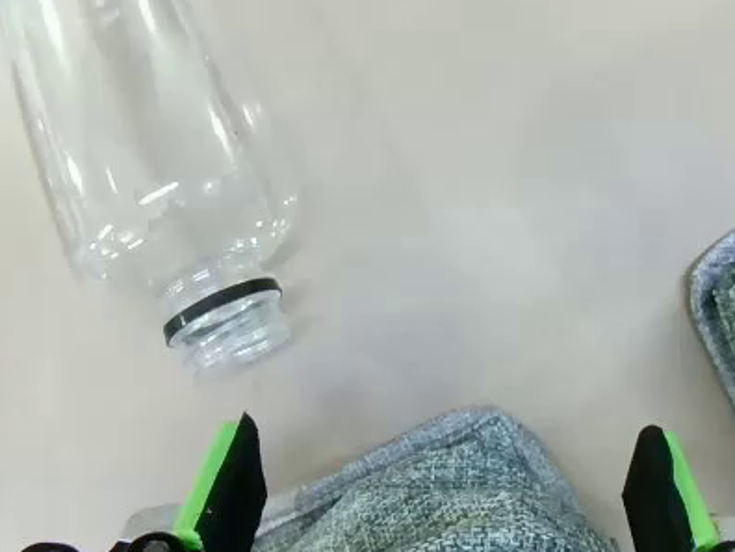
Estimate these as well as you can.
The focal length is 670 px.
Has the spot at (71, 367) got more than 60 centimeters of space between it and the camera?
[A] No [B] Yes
[A]
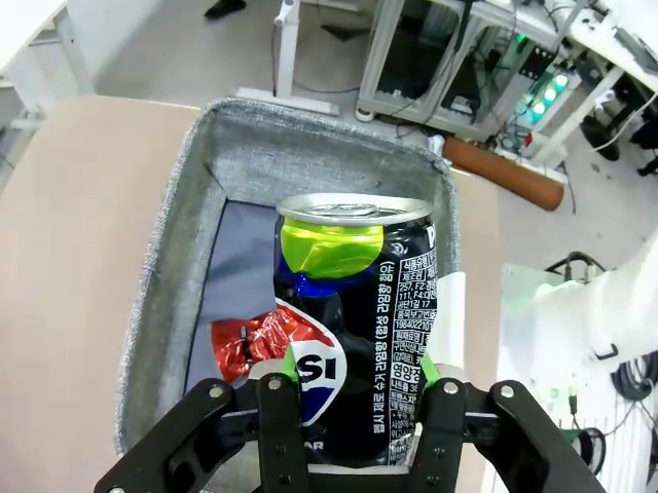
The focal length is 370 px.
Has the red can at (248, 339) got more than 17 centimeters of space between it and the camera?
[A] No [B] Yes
[B]
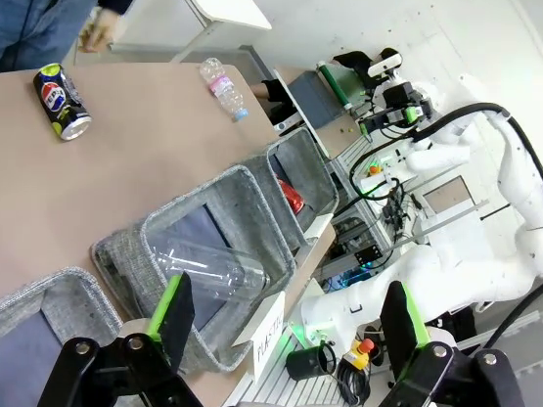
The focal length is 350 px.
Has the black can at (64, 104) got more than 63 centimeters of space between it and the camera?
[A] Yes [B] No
[B]
